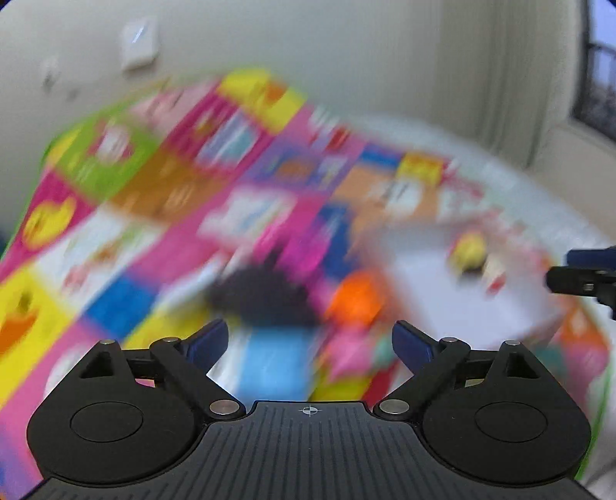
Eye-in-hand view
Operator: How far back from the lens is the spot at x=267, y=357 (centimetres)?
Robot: The spot at x=267, y=357 sits about 21.5 centimeters away.
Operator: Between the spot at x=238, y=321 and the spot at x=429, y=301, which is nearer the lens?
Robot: The spot at x=238, y=321, by the look of it.
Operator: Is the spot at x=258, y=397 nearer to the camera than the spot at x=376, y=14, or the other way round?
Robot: That would be the spot at x=258, y=397.
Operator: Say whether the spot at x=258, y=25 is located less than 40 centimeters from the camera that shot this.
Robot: no
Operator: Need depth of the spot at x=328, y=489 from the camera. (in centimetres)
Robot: 3.7 centimeters from the camera.
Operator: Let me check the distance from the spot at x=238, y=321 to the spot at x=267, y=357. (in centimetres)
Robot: That's roughly 4.3 centimeters.
